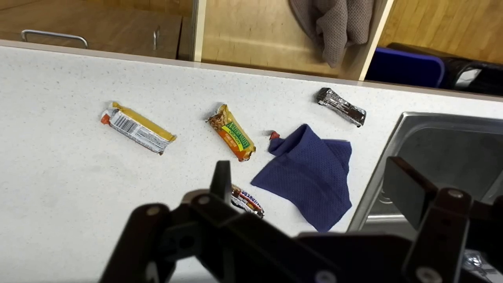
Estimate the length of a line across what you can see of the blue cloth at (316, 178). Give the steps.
Physical size ≈ 19.7 cm
Opposite edges: (271, 159), (349, 193)
Size in pixels = √((349 − 271)² + (193 − 159)²) = 85 px
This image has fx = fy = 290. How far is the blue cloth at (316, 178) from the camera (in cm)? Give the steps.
Depth = focal length × physical size ÷ size in pixels = 290 × 19.7 ÷ 85 = 67.2 cm
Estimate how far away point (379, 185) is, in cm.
71.1
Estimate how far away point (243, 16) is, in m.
0.603
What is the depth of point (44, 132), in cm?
49.2
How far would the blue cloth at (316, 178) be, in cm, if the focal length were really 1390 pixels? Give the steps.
Depth = focal length × physical size ÷ size in pixels = 1390 × 19.7 ÷ 85 = 322.2 cm
